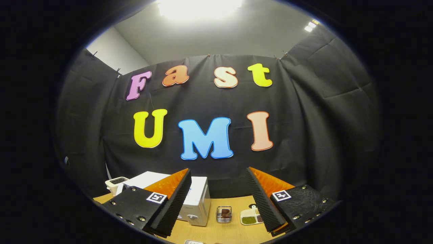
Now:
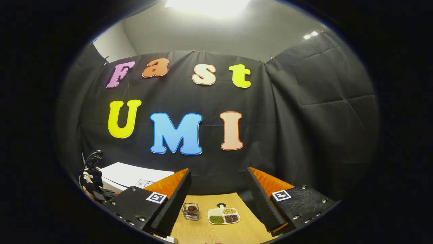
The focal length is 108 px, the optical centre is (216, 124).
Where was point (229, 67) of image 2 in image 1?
[248, 68]
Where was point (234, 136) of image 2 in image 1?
[263, 136]
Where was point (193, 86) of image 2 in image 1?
[216, 90]
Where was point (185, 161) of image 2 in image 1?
[217, 165]
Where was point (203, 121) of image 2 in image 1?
[231, 123]
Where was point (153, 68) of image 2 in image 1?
[173, 76]
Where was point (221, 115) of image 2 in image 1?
[248, 116]
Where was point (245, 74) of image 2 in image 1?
[265, 73]
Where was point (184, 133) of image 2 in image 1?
[214, 137]
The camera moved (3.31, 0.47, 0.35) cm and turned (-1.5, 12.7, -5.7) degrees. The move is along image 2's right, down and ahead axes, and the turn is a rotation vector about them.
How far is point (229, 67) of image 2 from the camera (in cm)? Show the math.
Match in image 1: (248, 68)
Lens distortion: too large to triangulate
Depth by eye: about 79.7 cm
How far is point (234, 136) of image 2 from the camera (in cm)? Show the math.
Match in image 1: (263, 136)
Lens distortion: small
Corrected for the turn = (263, 136) rotated by (1.5, -12.7, 5.7) degrees = (235, 136)
Shift in x = 235 - 234 = 1 px, too small to triangulate
Depth by eye: about 71.6 cm
